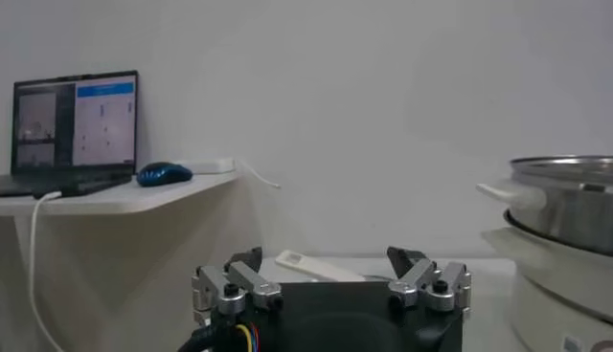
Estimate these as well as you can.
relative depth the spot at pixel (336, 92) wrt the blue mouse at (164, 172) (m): 0.146
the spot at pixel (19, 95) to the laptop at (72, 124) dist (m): 0.174
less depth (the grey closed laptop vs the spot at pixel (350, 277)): No grey closed laptop in view.
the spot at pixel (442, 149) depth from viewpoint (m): 0.651
